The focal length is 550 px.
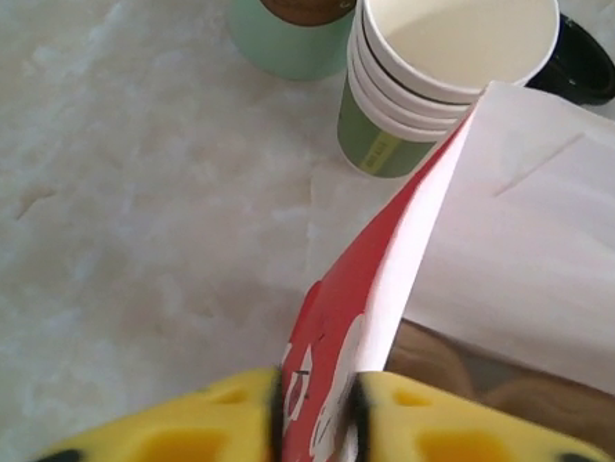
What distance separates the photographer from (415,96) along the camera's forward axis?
23.3cm

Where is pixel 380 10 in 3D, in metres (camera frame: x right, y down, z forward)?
(0.037, -0.110, 0.264)

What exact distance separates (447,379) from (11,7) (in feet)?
1.235

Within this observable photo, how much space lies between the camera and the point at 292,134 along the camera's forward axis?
37.2cm

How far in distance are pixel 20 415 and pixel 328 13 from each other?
28.9cm

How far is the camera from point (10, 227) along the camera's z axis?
1.109 feet

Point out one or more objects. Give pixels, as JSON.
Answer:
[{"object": "red paper bag", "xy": [368, 263]}]

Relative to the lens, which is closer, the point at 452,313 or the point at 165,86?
the point at 452,313

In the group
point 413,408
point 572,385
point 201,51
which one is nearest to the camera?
point 413,408

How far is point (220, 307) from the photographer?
13.41 inches

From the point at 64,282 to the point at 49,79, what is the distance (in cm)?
13.9

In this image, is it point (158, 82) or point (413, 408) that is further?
point (158, 82)

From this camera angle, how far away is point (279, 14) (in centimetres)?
31.1

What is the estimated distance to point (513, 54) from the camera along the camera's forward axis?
9.70 inches

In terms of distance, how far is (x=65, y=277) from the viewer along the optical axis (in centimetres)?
33.5

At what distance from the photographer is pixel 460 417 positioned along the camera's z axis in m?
0.075

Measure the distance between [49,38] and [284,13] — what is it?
0.177 metres

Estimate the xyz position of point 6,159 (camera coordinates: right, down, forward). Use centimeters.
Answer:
(-19.3, -4.6, 34.7)
